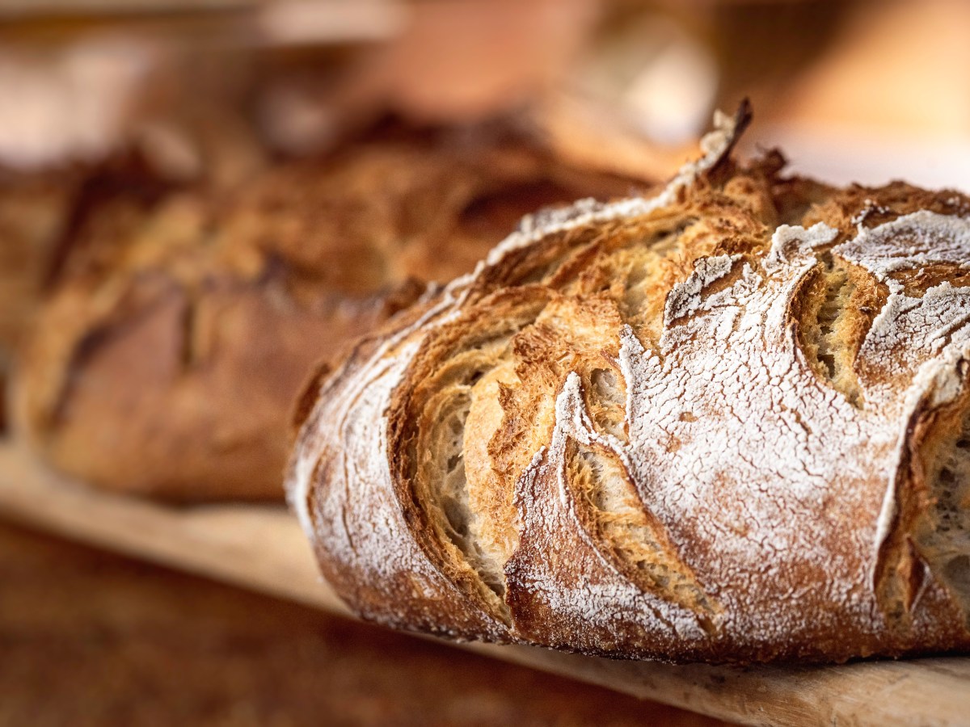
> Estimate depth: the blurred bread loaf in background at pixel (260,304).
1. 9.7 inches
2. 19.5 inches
2
